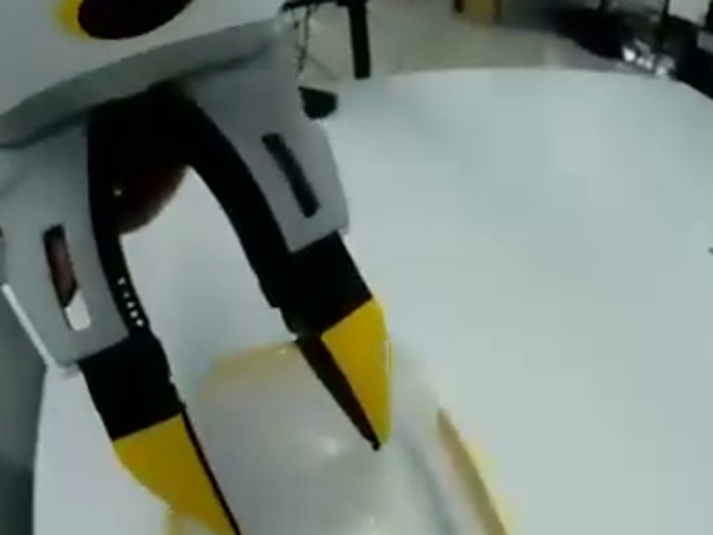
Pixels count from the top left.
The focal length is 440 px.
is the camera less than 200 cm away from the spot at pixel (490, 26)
No

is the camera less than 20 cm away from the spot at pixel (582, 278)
No

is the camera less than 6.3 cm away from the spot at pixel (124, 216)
No

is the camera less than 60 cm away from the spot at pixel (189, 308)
Yes

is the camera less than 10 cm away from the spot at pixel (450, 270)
No

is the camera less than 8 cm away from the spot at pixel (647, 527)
No

